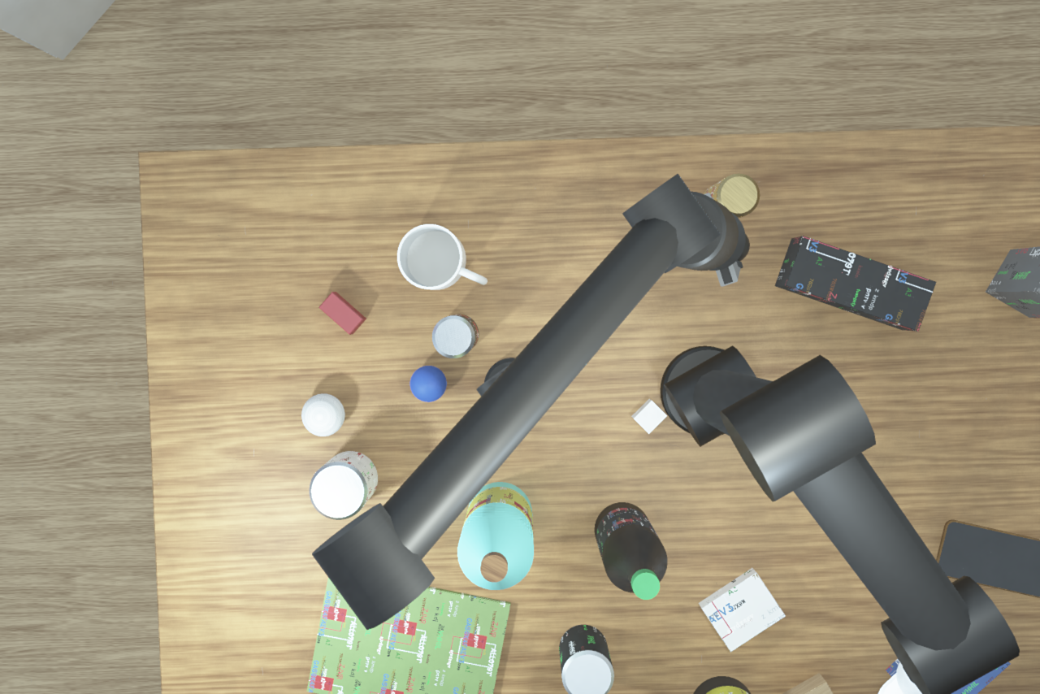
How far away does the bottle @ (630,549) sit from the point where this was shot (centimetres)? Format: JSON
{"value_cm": 132}
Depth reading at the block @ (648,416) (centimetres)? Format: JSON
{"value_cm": 150}
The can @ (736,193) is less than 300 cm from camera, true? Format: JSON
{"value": true}
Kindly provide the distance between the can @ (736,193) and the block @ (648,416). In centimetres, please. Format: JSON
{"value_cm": 32}
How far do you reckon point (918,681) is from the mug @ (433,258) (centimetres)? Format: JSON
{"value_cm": 79}
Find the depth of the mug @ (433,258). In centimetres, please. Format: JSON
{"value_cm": 152}
